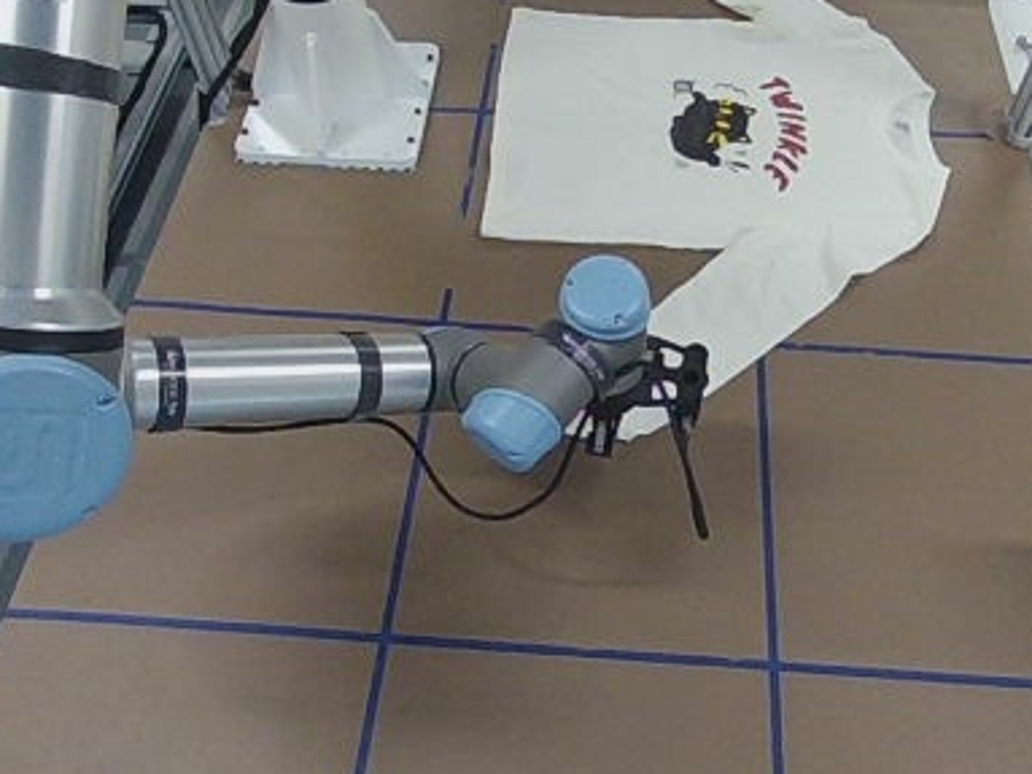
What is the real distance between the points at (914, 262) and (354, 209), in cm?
75.9
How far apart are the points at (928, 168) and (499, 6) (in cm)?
73.2
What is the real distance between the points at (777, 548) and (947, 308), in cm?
41.9
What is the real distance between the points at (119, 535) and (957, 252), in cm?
109.5
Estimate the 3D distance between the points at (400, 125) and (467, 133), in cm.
9.8
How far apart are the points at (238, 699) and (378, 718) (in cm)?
14.2
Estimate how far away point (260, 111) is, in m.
1.462
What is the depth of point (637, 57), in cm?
156.2
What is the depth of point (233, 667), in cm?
100.8
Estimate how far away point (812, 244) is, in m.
1.322
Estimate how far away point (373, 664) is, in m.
1.012
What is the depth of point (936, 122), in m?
1.482
